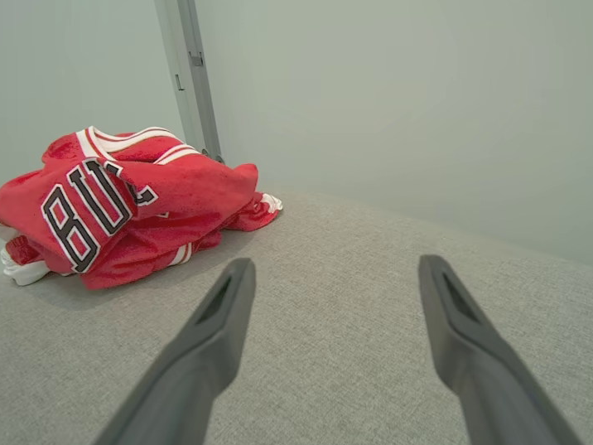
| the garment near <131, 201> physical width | 222mm |
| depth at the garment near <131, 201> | 327mm |
